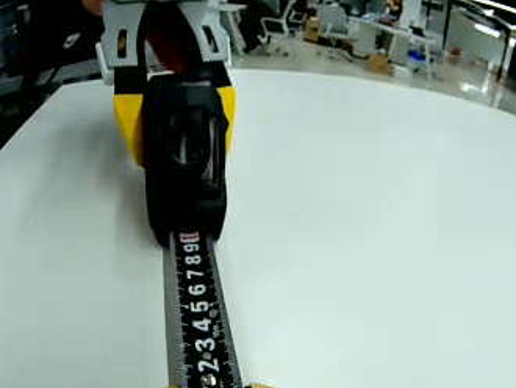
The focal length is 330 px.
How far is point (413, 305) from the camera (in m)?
0.156
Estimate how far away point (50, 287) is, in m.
0.163
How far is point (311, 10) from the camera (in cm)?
433.7
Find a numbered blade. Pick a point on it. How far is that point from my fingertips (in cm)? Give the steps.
Where the fingertips would meet: at (227, 373), depth ≈ 12.5 cm
Numbered blade: at (200, 341), depth ≈ 12.7 cm
Ahead = object depth − fingertip depth = 12.7 − 12.5 = 0.2 cm
Right of the fingertips ≈ -1.1 cm
Down from the fingertips ≈ -1.3 cm
Total distance = √(ahead² + right² + down²) = √(0.2² + (-1.1)² + (-1.3)²) = 1.7 cm
